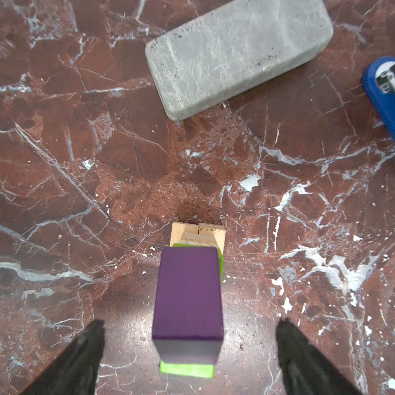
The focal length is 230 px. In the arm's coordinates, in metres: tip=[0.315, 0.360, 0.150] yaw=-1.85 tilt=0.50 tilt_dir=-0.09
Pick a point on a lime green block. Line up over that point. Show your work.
Lime green block: pixel (186, 369)
Going straight down, the gripper lands at: (185, 331)
Offset right in the image ≈ -0.002 m
Offset up in the image ≈ -0.032 m
Image right, in the arm's axes = (cos(yaw), sin(yaw)) = (cos(-1.85), sin(-1.85)) = (-0.276, -0.961)
Image up, in the arm's axes = (-sin(yaw), cos(yaw)) = (0.961, -0.276)
Move = offset right × image right + offset up × image up = -0.002 × (-0.276, -0.961) + (-0.032) × (0.961, -0.276) = (-0.030, 0.011) m
Target = tip + move = (0.315, 0.360) + (-0.030, 0.011) = (0.285, 0.371) m
Distance to move = √((-0.030)² + 0.011²) = 0.032 m
Lined up to begin with (within 0.02 m)? 0.032 ≥ 0.02, so no
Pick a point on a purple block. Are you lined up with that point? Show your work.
Purple block: pixel (188, 294)
Going straight down, the gripper lands at: (185, 331)
Offset right in the image ≈ 0.001 m
Offset up in the image ≈ 0.012 m
Image right, in the arm's axes = (cos(yaw), sin(yaw)) = (cos(-1.85), sin(-1.85)) = (-0.276, -0.961)
Image up, in the arm's axes = (-sin(yaw), cos(yaw)) = (0.961, -0.276)
Move = offset right × image right + offset up × image up = 0.001 × (-0.276, -0.961) + 0.012 × (0.961, -0.276) = (0.011, -0.004) m
Target = tip + move = (0.315, 0.360) + (0.011, -0.004) = (0.326, 0.356) m
Distance to move = √(0.011² + (-0.004)²) = 0.012 m
Lined up (within 0.02 m)? 0.012 < 0.02, so yes
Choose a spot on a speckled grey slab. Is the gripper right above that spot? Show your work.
Speckled grey slab: pixel (239, 51)
Going straight down, the gripper lands at: (185, 331)
Offset right in the image ≈ 0.039 m
Offset up in the image ≈ 0.178 m
Image right, in the arm's axes = (cos(yaw), sin(yaw)) = (cos(-1.85), sin(-1.85)) = (-0.276, -0.961)
Image up, in the arm's axes = (-sin(yaw), cos(yaw)) = (0.961, -0.276)
Move = offset right × image right + offset up × image up = 0.039 × (-0.276, -0.961) + 0.178 × (0.961, -0.276) = (0.160, -0.087) m
Target = tip + move = (0.315, 0.360) + (0.160, -0.087) = (0.475, 0.273) m
Distance to move = √(0.160² + (-0.087)²) = 0.182 m
Lined up (within 0.02 m)? 0.182 ≥ 0.02, so no
